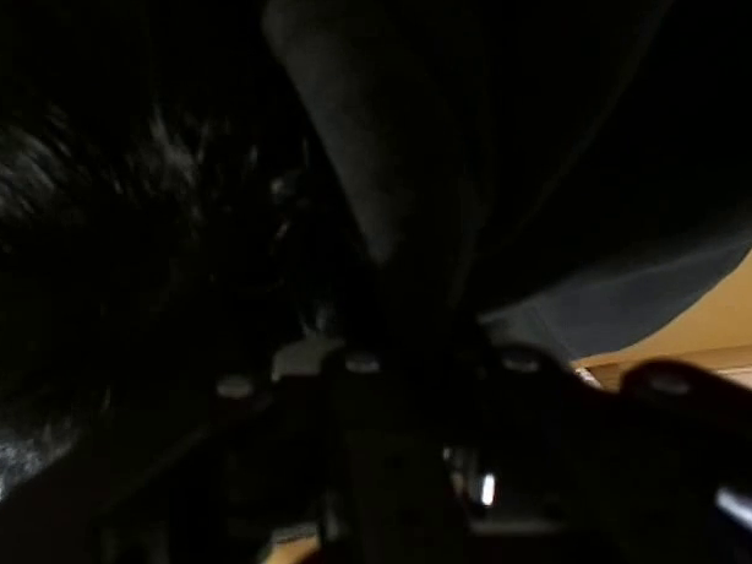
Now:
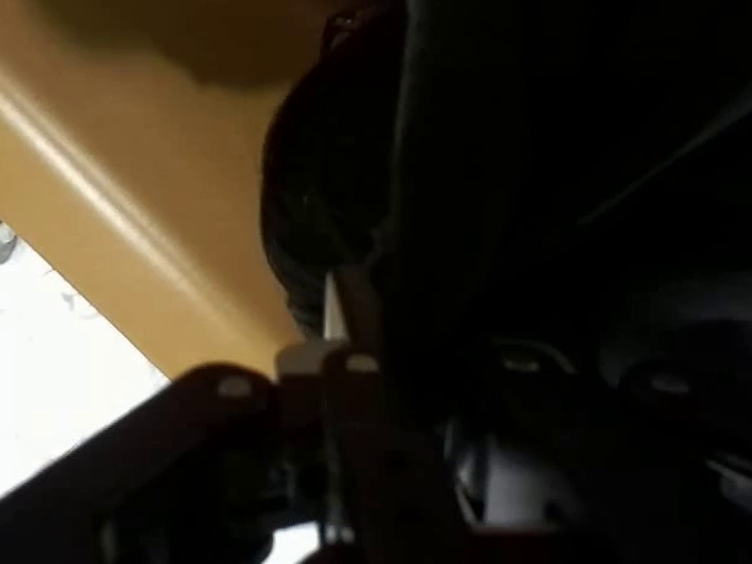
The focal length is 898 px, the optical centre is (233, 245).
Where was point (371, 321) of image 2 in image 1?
on the gripper
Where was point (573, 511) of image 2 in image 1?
on the gripper
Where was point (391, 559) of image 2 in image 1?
on the gripper
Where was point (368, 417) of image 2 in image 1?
on the gripper
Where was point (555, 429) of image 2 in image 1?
on the gripper
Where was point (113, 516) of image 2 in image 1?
on the gripper
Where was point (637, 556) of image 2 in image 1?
on the gripper
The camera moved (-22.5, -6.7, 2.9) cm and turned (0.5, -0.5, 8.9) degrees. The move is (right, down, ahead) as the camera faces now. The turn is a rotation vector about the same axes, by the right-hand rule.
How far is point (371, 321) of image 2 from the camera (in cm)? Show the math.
Same point in image 1: it moves with the camera, so can't triangulate
Estimated depth ~ 14.5 cm
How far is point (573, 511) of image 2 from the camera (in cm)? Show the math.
Same point in image 1: it moves with the camera, so can't triangulate
Estimated depth ~ 9.6 cm
